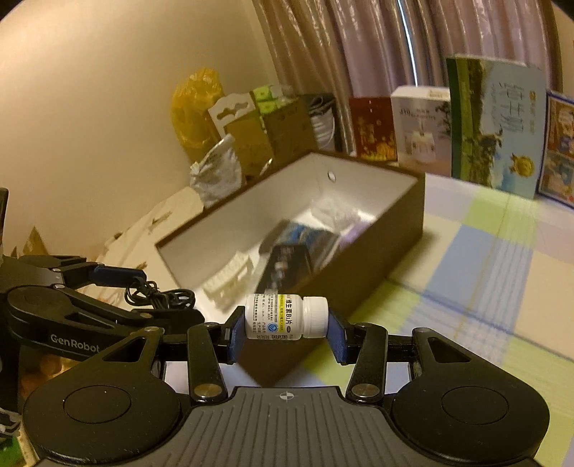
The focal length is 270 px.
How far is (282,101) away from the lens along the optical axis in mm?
1273

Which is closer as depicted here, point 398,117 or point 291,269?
point 291,269

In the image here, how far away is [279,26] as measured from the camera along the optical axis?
1368 mm

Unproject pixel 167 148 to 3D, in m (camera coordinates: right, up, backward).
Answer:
(-0.743, 0.607, -1.441)

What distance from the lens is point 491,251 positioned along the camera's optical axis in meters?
0.336

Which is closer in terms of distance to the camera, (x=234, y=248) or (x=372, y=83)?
(x=234, y=248)

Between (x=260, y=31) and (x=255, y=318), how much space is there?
205.6cm

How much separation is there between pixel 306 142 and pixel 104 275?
1.323 meters

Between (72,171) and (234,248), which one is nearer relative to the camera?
(234,248)

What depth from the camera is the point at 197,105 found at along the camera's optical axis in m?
1.252

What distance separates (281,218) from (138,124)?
130.3 centimetres

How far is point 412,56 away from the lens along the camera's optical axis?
0.997 m

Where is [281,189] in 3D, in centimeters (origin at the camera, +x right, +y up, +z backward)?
(-1.4, 10.8, -49.5)

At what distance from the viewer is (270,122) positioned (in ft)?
3.611

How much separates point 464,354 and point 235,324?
89mm

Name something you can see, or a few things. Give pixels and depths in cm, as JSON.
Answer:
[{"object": "pill bottle", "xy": [285, 316], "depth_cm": 12.9}]

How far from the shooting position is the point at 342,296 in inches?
11.91

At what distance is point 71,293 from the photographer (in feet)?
0.341
